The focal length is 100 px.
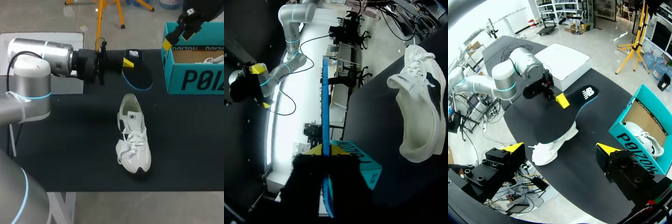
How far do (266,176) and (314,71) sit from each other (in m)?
4.251

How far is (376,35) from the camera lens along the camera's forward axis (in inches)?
66.16

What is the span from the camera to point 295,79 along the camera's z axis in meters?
2.974

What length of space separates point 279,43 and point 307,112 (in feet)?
10.000

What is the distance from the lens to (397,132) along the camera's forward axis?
286 millimetres

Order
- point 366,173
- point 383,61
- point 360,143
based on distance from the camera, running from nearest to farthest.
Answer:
point 366,173
point 360,143
point 383,61

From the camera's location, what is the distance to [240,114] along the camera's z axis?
1828 mm

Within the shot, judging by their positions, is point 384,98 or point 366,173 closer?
point 366,173

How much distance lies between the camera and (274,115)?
2.840 meters

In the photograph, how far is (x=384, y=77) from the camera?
0.399 meters

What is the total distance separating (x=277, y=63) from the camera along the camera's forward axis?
2703 mm

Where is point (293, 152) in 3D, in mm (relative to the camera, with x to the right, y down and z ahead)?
(-1389, 1349, 2867)

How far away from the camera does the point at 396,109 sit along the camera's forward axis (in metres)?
0.308

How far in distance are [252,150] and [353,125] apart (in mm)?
3719

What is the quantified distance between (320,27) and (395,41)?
12.011 feet

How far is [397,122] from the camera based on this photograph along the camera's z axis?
0.294 m

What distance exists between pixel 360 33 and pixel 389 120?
3.707 meters

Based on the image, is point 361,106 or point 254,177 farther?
point 254,177

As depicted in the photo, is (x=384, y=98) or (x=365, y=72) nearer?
(x=384, y=98)

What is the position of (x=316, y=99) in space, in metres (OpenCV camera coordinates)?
(-0.595, -0.393, 3.062)

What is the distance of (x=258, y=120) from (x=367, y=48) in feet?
13.839

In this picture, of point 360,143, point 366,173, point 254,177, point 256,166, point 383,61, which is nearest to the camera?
point 366,173

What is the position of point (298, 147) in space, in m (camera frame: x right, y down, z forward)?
(-1.082, 1.063, 2.654)
